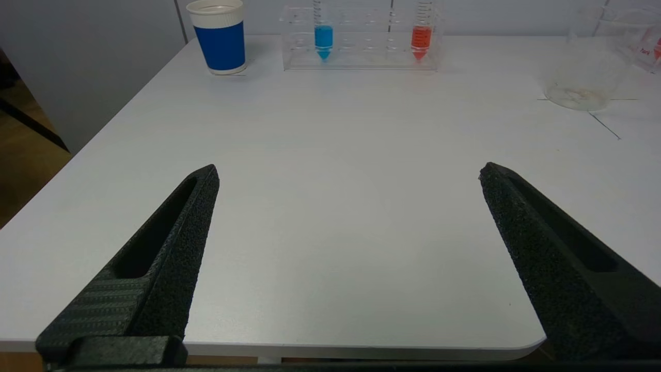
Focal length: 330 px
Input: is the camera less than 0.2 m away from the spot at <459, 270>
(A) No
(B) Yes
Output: A
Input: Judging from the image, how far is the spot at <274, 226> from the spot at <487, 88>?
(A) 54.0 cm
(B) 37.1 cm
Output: B
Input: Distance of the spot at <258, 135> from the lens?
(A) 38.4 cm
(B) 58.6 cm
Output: A
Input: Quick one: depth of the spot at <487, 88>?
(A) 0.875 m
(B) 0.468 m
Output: B
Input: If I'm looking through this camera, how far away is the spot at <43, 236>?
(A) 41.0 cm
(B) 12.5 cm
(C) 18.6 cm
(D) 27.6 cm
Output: D
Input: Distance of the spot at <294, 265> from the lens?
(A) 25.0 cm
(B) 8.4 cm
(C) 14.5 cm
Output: A
